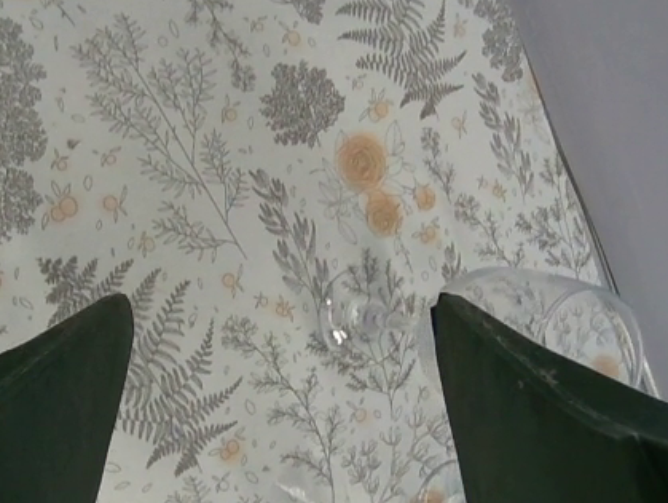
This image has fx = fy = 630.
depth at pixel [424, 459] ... 47 cm
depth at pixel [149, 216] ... 38 cm
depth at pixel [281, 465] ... 42 cm
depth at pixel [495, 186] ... 50 cm
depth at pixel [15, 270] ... 34 cm
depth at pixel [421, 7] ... 47 cm
